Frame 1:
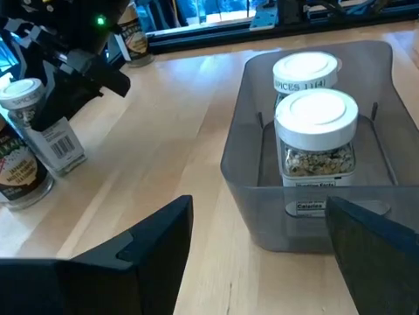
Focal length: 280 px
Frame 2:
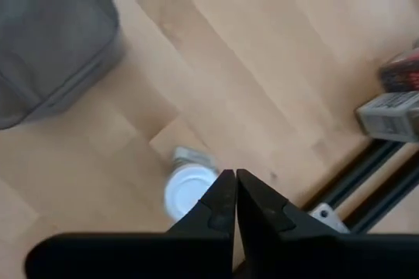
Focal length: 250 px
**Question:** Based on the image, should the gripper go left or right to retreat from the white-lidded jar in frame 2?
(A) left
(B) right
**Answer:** A

